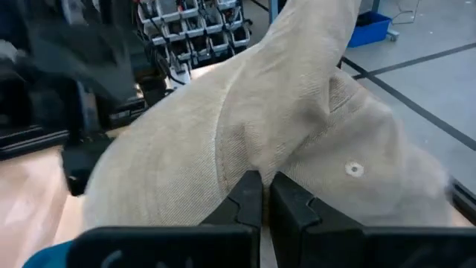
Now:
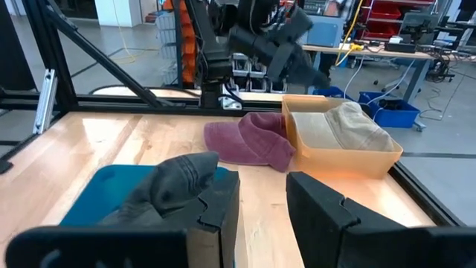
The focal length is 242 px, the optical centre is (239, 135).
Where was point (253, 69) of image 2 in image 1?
[208, 24]
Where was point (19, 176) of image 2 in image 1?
out of view
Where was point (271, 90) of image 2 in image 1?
[234, 42]
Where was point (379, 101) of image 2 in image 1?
hidden
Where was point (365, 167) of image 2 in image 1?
hidden
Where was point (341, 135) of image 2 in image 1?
hidden
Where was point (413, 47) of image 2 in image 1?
out of view
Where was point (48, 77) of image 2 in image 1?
out of view
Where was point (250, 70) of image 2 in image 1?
[205, 26]
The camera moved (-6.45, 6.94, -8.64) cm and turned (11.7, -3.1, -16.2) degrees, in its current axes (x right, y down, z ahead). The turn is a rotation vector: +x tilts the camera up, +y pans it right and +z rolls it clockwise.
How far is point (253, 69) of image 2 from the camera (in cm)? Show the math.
Same point in image 1: (208, 24)
Lens distortion: small
Without the rotation = (208, 24) rotated by (-11.7, 3.1, 16.2) degrees = (246, 77)
Parallax in y = 77 - 69 = 8 px, too small to triangulate
Depth ~ 220.6 cm
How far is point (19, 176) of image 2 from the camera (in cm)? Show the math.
Same point in image 1: out of view, so can't triangulate
Depth ~ 40.1 cm
